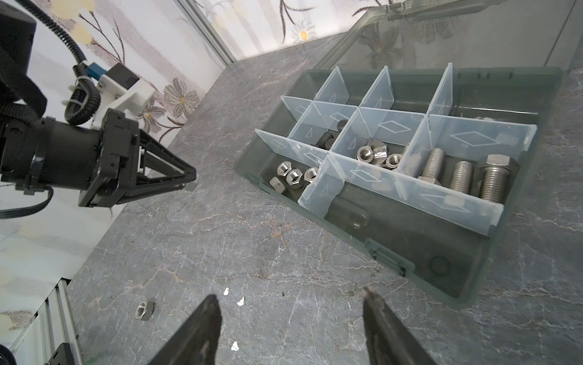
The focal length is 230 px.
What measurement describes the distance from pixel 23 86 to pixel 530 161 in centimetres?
37.6

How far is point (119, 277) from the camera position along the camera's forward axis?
0.443 metres

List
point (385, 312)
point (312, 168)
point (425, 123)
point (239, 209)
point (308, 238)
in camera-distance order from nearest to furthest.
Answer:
point (385, 312), point (425, 123), point (308, 238), point (312, 168), point (239, 209)

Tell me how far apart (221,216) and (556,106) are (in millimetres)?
413

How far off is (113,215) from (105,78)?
0.495 m

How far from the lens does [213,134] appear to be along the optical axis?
0.546 m

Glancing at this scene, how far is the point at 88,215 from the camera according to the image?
0.579 m

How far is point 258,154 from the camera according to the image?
1.193ft

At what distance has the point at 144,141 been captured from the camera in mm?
244

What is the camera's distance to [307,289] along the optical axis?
0.816ft

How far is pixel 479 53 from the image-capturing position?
11.11 inches

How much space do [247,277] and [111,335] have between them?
27.0cm

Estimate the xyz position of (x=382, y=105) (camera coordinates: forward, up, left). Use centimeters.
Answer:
(29.0, 9.1, -11.4)

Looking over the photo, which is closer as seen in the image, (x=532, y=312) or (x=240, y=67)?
(x=532, y=312)

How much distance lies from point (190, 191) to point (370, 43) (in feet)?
1.403

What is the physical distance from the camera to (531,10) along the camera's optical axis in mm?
276

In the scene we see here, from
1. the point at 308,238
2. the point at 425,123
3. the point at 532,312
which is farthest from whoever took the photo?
the point at 308,238

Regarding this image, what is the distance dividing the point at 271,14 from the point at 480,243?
62.6 cm

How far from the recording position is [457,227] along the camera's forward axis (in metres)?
0.205

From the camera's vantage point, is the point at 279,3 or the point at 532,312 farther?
the point at 279,3

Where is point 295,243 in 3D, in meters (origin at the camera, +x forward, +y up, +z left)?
(0.284, -0.068, -0.005)

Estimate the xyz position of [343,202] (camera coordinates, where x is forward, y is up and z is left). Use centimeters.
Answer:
(27.5, -2.1, -6.2)

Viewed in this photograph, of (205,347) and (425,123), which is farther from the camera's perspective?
(425,123)
